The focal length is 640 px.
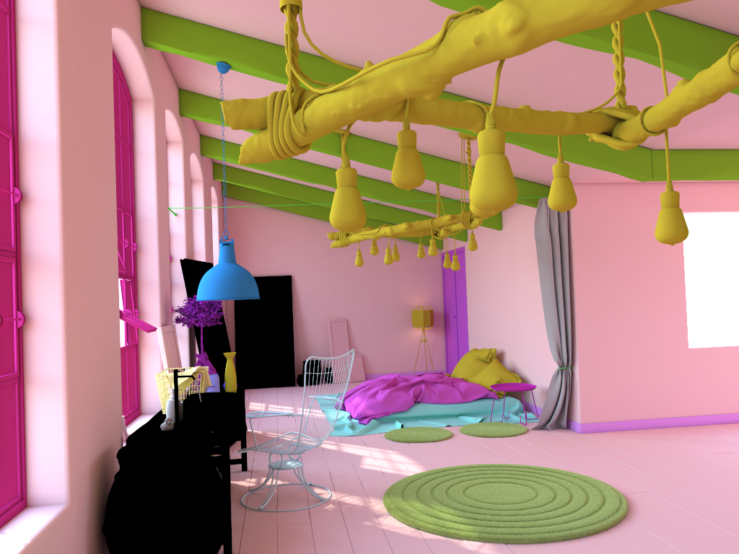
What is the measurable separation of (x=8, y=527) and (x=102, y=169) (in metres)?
2.08

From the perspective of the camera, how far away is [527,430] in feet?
25.2

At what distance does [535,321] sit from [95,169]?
6364 millimetres

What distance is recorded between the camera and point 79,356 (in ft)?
11.0

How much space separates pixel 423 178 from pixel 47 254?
85.1 inches

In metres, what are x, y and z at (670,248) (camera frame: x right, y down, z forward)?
(3.62, -0.43, 7.69)

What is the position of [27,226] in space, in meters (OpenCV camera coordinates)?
(-1.68, -0.28, 3.14)

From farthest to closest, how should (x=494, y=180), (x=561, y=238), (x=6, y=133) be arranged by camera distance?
1. (x=561, y=238)
2. (x=6, y=133)
3. (x=494, y=180)

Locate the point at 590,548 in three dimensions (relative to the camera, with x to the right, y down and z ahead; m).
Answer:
(1.42, 1.70, 4.12)

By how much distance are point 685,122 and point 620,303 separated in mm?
2912

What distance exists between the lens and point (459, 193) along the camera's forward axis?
9.29 metres

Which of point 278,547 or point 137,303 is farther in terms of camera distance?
point 137,303

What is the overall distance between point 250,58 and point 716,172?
14.3 ft

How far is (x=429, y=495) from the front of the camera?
16.9 ft

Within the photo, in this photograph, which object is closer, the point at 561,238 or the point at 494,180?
the point at 494,180

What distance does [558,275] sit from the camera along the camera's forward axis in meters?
7.55

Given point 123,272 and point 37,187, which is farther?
point 123,272

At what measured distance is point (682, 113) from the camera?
1882mm

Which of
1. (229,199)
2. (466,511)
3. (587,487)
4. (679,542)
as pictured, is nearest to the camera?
(679,542)

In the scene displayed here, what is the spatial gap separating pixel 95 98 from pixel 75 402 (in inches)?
71.0

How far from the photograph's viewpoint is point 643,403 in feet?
24.9

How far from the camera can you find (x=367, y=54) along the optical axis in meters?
5.20

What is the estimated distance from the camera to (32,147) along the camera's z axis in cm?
315
